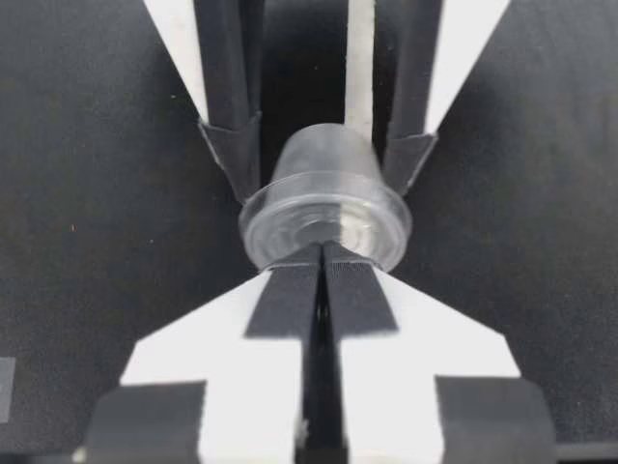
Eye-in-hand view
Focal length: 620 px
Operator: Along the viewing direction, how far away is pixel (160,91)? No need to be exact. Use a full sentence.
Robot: Pixel (160,91) lies at roughly 20 cm from the camera.
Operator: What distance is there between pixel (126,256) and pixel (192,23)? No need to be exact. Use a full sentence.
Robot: The distance separating pixel (126,256) and pixel (192,23) is roughly 8 cm.
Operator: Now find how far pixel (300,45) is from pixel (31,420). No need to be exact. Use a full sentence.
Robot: Pixel (31,420) and pixel (300,45) are 14 cm apart.
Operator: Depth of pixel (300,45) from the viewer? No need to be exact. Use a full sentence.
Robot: Relative to the camera, pixel (300,45) sits at a depth of 21 cm.
